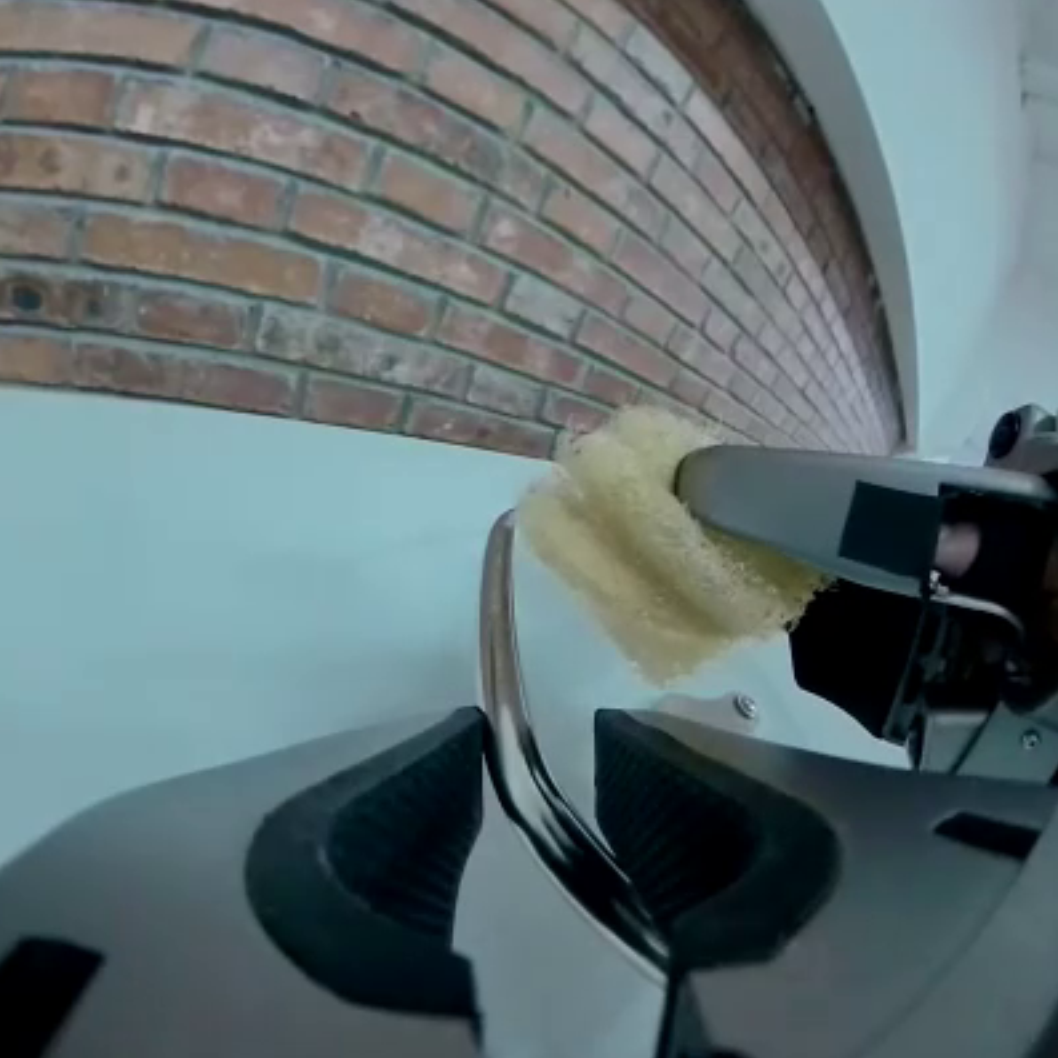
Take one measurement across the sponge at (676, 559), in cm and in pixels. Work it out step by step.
Physical size ≈ 8.9 cm
Edge pixels: (583, 436), (739, 643)
Size in the image = √((739 − 583)² + (643 − 436)²) = 259 px
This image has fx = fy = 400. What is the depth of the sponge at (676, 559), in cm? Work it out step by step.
Distance from the camera = focal length × physical size / size in the image = 400 × 8.9 / 259 = 13.7 cm
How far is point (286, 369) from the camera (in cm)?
35.8
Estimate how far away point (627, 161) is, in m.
0.389
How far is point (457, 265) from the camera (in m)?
0.384
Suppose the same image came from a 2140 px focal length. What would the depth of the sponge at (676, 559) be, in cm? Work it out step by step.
Distance from the camera = focal length × physical size / size in the image = 2140 × 8.9 / 259 = 73.5 cm
